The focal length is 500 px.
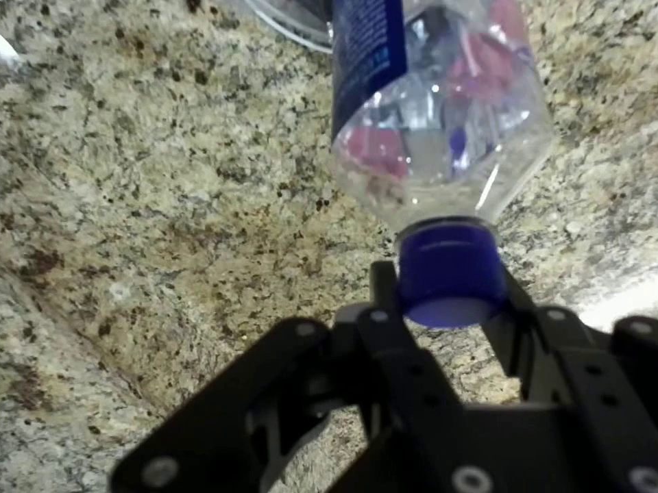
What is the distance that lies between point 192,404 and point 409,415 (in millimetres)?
41

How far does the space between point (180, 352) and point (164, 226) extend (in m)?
0.093

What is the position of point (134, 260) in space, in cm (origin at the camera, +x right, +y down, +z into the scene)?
(-14.3, 1.0, 37.7)

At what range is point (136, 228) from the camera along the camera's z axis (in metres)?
0.361

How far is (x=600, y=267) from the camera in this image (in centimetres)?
34.4

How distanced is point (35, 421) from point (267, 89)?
235 mm

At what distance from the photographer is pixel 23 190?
32.6 centimetres

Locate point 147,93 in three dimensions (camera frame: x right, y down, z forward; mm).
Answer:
(-110, -93, 311)

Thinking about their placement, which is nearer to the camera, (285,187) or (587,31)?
(587,31)

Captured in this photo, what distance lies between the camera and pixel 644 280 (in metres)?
0.346

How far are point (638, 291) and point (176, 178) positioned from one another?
1.090 ft

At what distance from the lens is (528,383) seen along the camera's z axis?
0.419ft

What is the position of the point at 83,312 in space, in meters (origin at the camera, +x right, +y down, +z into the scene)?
(-0.153, 0.041, 0.321)

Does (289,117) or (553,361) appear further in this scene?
(289,117)

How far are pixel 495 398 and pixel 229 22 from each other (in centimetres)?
34.8

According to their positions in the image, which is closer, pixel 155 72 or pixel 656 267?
pixel 155 72

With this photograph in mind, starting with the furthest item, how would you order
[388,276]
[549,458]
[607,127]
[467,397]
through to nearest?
[467,397] > [607,127] > [388,276] > [549,458]

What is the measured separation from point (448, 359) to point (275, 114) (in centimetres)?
23.3

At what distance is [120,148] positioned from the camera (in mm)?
332

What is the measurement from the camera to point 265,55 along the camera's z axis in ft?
0.962

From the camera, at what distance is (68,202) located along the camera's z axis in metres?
0.352

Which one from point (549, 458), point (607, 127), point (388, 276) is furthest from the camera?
point (607, 127)

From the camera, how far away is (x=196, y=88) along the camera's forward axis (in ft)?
1.007
